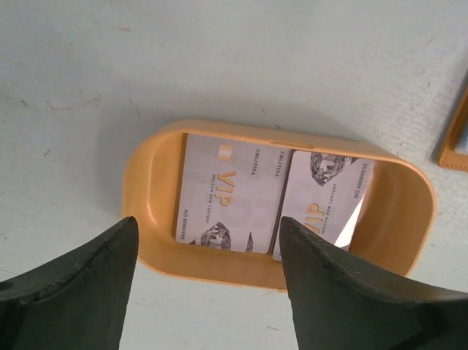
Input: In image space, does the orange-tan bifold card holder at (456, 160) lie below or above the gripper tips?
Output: above
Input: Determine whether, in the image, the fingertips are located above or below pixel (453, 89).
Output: below
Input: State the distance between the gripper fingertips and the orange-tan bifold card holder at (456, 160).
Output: 18.3cm
